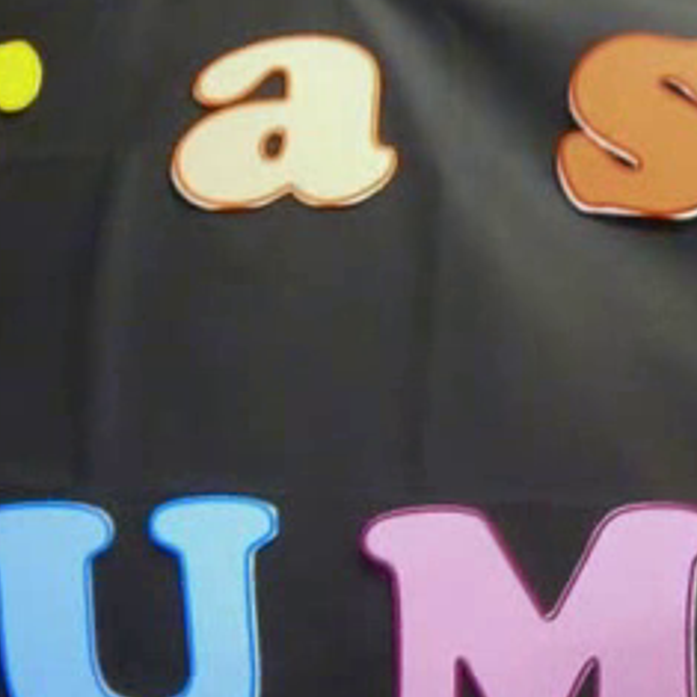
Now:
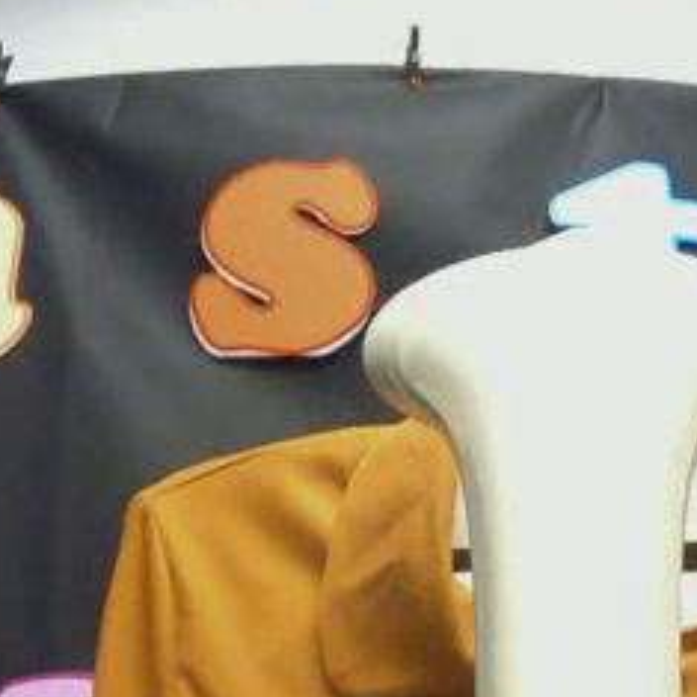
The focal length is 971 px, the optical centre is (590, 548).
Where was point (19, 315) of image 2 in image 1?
[383, 160]
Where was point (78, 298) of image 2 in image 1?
[442, 147]
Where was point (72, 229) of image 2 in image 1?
[429, 81]
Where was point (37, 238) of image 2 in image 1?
[394, 86]
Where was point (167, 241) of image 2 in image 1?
[529, 100]
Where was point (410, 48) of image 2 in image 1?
out of view
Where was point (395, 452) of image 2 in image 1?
out of view
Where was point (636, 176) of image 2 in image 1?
out of view
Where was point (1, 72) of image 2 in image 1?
out of view
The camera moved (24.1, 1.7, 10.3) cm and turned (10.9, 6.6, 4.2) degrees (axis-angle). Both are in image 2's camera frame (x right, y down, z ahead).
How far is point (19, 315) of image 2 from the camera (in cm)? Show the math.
Match in image 1: (383, 160)
Lens distortion: too large to triangulate
Depth ≈ 85.5 cm
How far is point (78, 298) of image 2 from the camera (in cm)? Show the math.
Match in image 1: (442, 147)
Lens distortion: too large to triangulate
Depth ≈ 88.3 cm
